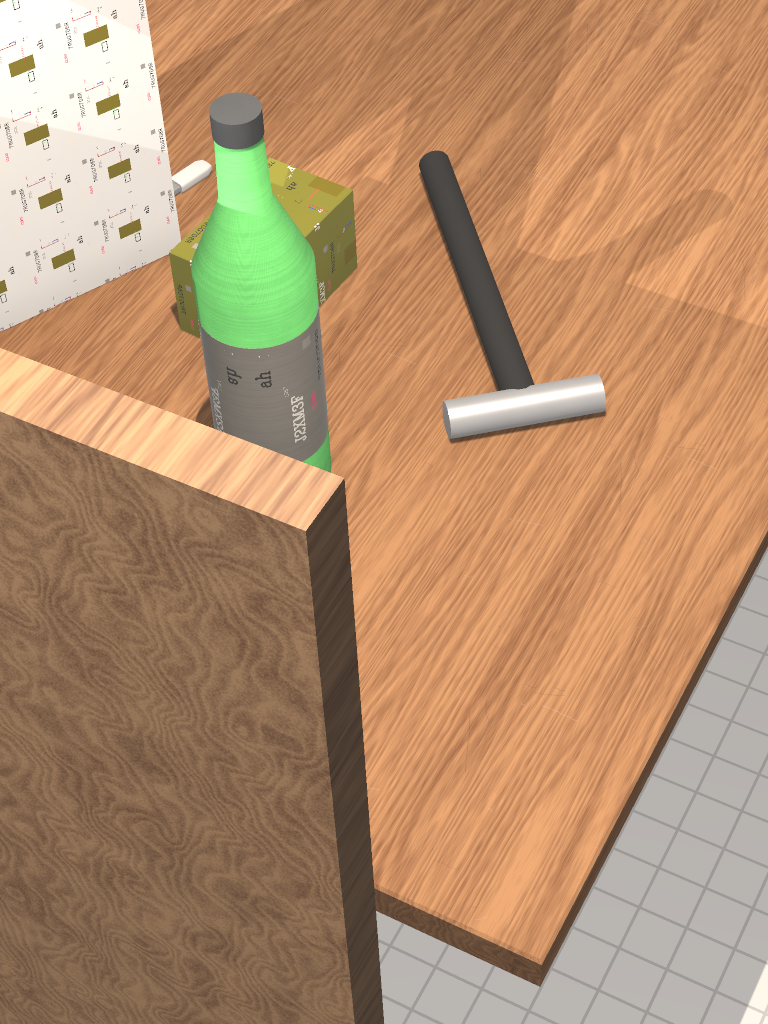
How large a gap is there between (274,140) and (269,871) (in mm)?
995

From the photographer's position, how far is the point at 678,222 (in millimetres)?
1429

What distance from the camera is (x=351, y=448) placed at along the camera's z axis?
1.283 meters

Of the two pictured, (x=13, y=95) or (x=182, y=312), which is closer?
(x=13, y=95)

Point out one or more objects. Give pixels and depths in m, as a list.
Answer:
- bottle [258,300]: 1.107 m

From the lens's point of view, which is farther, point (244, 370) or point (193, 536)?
point (244, 370)

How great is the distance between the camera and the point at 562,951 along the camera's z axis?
1854 millimetres

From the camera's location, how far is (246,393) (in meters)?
1.166

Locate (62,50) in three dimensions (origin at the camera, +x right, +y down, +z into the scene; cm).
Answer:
(-21.6, -31.1, 124.7)

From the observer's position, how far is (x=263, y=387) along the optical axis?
1.161 metres

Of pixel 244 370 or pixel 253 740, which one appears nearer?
pixel 253 740

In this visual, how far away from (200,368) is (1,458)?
0.835m

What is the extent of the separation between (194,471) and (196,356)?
0.882m

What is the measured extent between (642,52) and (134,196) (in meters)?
0.482

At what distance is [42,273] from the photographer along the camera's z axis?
1.360 metres

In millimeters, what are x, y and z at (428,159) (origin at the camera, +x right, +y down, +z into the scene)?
(35, -276, 1452)

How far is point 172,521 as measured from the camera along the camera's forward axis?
19.28 inches

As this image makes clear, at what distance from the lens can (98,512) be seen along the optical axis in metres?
0.505
